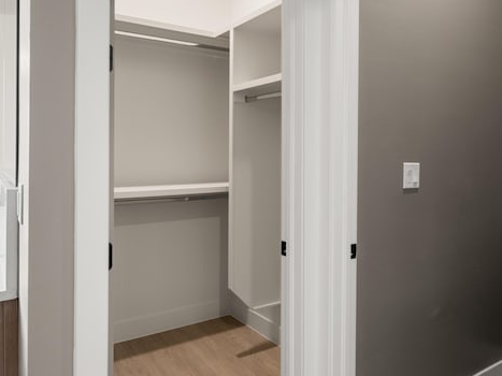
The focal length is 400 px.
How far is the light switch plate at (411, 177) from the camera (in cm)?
158.5
